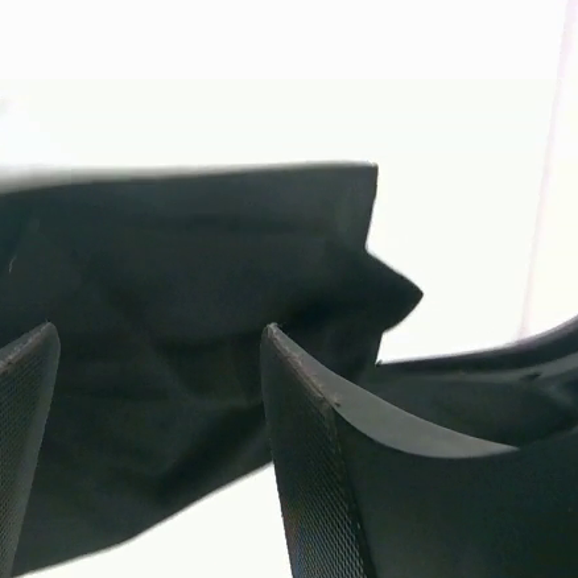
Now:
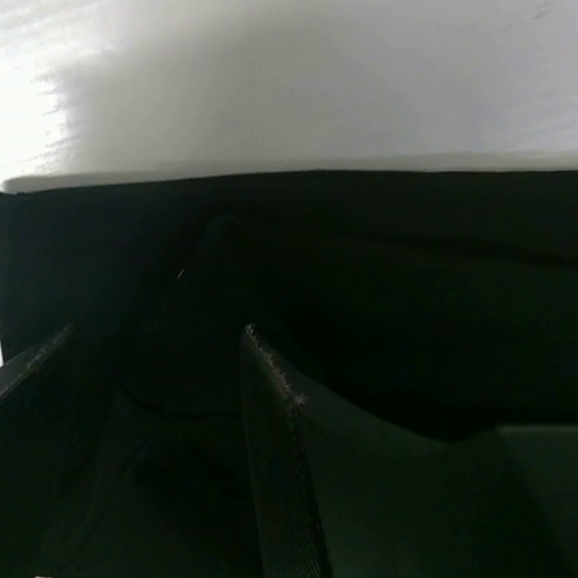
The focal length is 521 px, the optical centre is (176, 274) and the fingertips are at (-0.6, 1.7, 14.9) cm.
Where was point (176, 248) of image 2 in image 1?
[2, 250]
